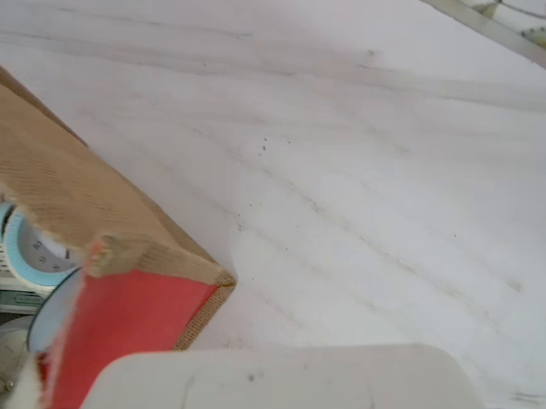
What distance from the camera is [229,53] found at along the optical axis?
40.1 cm

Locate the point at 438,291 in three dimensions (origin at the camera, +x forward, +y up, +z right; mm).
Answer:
(350, -67, 137)

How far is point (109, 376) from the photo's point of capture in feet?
0.263

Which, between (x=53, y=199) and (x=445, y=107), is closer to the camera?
(x=53, y=199)

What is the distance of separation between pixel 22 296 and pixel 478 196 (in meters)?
0.385

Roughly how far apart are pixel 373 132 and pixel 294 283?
14.6 cm

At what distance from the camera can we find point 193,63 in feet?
1.309

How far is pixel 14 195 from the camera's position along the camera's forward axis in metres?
0.129

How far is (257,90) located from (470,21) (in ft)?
0.747

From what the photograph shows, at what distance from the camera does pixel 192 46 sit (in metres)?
0.403

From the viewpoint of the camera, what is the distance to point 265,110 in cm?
38.8

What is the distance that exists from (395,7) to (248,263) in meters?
0.273

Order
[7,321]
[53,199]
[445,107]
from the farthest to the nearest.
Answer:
[445,107]
[7,321]
[53,199]

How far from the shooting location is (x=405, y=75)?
39.4cm

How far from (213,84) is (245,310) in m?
0.194

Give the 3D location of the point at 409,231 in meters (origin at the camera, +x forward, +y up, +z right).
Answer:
(0.361, -0.021, 0.117)

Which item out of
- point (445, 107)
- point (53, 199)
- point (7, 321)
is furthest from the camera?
point (445, 107)

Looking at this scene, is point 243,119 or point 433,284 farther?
point 243,119

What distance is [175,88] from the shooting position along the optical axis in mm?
393

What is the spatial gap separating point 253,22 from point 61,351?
0.354 m

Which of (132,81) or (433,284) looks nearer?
(433,284)

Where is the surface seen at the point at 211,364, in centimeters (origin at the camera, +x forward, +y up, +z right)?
(8.0, -2.8, -1.2)

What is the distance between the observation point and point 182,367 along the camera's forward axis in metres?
0.080
